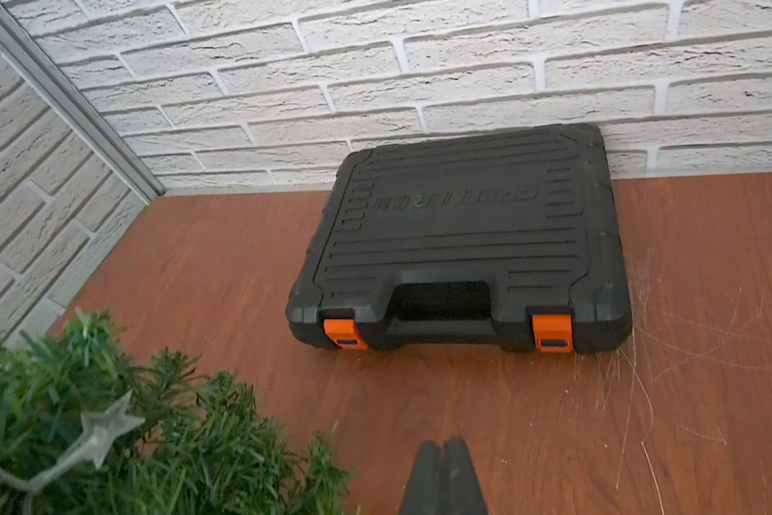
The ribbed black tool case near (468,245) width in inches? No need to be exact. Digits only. 14
